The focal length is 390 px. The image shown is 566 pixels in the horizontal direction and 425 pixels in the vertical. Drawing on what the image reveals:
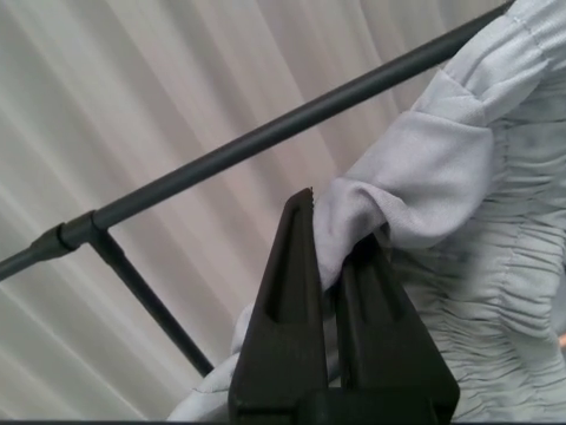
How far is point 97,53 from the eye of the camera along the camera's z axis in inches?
35.57

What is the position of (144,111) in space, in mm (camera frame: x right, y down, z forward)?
(-352, -255, 973)

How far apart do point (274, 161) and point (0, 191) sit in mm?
781

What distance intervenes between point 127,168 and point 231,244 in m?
0.372

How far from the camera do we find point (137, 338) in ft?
4.358

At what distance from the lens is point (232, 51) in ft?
2.984

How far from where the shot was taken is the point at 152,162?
3.413 feet

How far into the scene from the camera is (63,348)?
4.363 ft

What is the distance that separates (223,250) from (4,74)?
2.373 feet

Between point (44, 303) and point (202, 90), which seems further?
point (44, 303)

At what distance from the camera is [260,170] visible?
107.3 centimetres

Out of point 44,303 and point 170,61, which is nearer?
point 170,61

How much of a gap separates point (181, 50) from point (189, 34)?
0.133 ft

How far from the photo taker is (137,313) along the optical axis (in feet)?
4.182

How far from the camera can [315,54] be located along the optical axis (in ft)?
3.032

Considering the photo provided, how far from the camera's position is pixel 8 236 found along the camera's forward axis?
114.9 centimetres

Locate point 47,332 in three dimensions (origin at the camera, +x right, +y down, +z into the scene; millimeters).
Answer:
(-804, 410, 1295)

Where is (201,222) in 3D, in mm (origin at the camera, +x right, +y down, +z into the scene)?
(-243, 32, 1136)

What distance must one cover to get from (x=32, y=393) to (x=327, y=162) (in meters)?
1.405

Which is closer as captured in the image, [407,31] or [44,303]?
[407,31]

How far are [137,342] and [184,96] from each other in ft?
2.900
